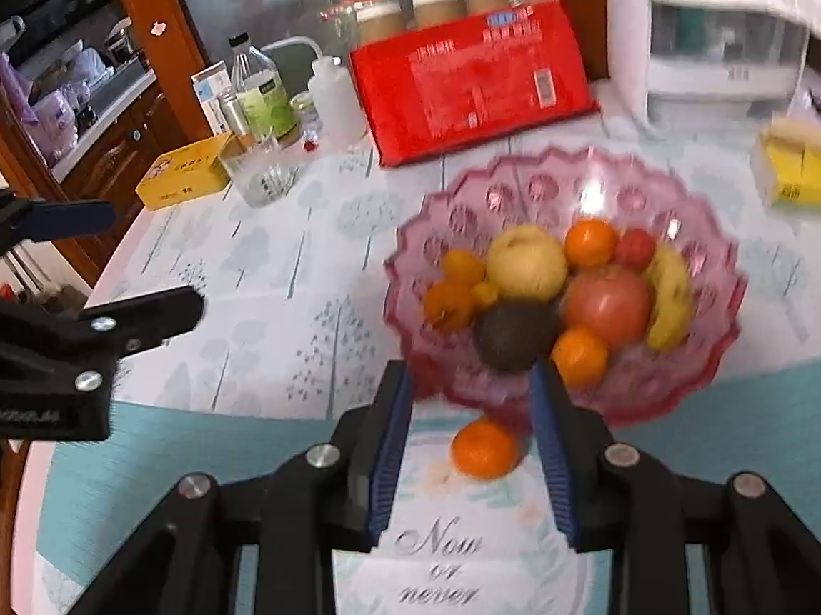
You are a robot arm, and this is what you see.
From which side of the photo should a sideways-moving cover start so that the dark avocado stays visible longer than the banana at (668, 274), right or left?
right

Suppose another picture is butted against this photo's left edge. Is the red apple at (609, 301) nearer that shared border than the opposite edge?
no

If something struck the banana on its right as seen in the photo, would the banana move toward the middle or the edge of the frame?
the middle

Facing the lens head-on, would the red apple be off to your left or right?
left

